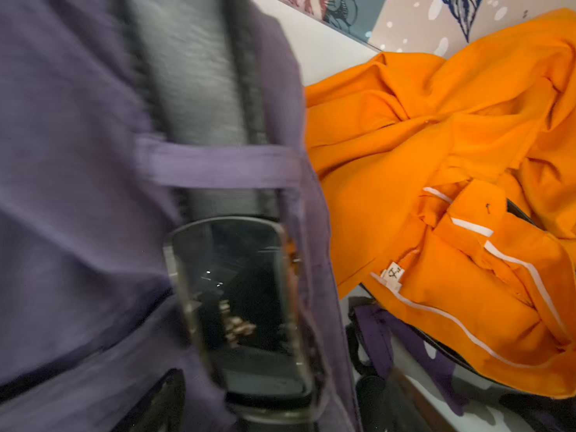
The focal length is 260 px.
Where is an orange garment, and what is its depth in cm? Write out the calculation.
Position in the image: (435, 139)
Opposite edges: (455, 55), (488, 377)
Span in the image = √((488 - 455)² + (377 - 55)²) = 324 px
Real span ≈ 35.3 cm
Depth = focal length × real span / span in the image = 260 × 35.3 / 324 = 28.3 cm
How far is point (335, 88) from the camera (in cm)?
30.5
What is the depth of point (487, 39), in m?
0.318
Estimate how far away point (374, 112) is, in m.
0.316
